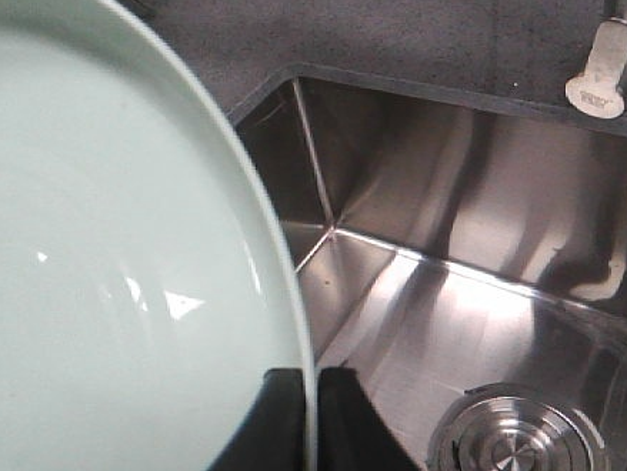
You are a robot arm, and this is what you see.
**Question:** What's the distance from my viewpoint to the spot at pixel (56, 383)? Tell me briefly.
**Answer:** About 15.0 cm.

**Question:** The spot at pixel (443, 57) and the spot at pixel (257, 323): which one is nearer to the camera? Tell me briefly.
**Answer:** The closer one is the spot at pixel (257, 323).

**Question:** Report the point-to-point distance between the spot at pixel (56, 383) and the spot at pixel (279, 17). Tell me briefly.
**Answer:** Close to 64.1 cm.

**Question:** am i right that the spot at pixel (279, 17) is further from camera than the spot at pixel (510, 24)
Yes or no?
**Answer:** yes

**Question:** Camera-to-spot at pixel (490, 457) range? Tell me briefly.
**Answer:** Maybe 56.9 cm.

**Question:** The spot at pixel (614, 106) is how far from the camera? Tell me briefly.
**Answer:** The camera is 47.3 cm from the spot at pixel (614, 106).

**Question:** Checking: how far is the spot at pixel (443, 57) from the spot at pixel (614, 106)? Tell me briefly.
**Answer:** 18.2 cm

